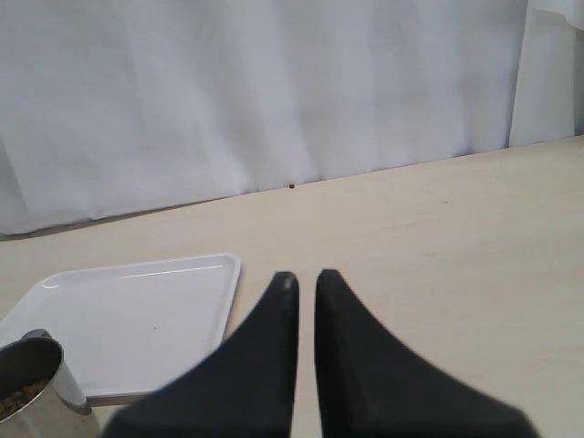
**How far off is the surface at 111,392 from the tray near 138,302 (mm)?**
The direct distance between the tray near 138,302 and the surface at 111,392 works out to 126 mm.

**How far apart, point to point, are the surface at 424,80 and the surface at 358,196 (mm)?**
The straight-line distance between the surface at 424,80 and the surface at 358,196 is 185 mm.

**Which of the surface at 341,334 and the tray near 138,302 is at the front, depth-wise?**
Of the tray near 138,302 and the surface at 341,334, the one nearer the lens is the surface at 341,334.

